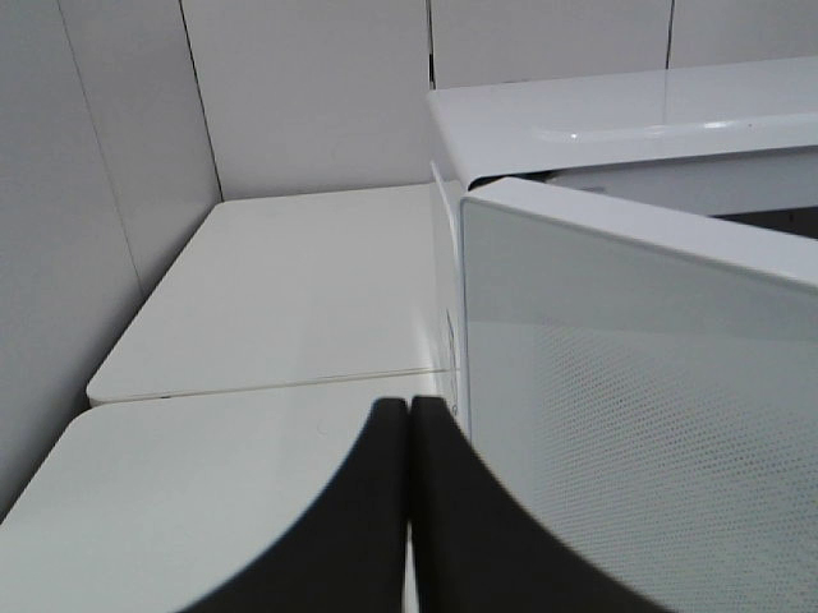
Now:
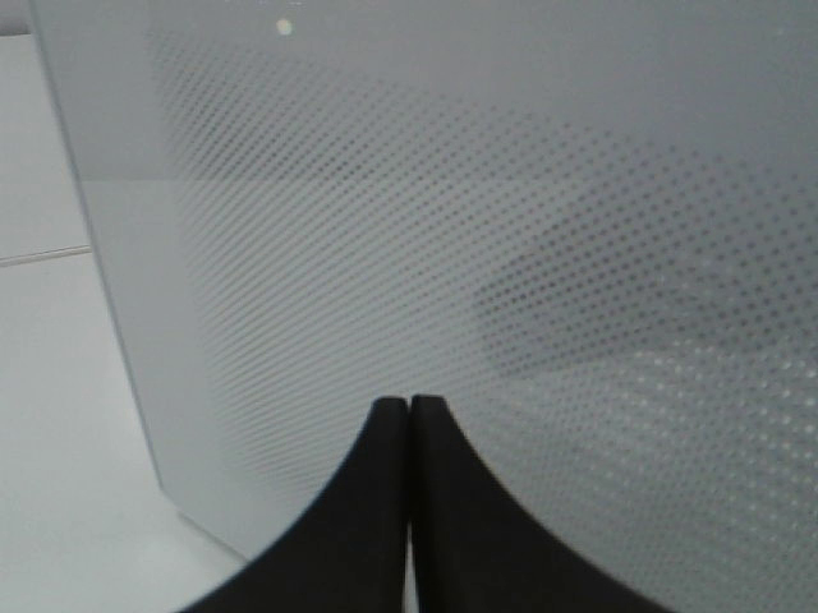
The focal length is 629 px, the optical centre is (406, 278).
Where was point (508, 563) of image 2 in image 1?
on the gripper
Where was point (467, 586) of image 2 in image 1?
on the gripper
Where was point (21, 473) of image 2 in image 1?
hidden
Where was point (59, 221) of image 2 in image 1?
[376, 341]
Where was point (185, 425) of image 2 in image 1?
hidden
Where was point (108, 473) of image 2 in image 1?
hidden
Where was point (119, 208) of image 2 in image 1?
[487, 379]
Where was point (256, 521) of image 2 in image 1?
hidden
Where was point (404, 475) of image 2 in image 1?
on the gripper
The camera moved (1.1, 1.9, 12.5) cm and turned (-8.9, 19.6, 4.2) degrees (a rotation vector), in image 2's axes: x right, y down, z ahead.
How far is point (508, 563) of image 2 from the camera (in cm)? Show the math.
Same point in image 1: it moves with the camera, so can't triangulate
Depth ≈ 6.7 cm
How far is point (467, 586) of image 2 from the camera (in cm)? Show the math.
Same point in image 1: it moves with the camera, so can't triangulate
Depth ≈ 6.2 cm
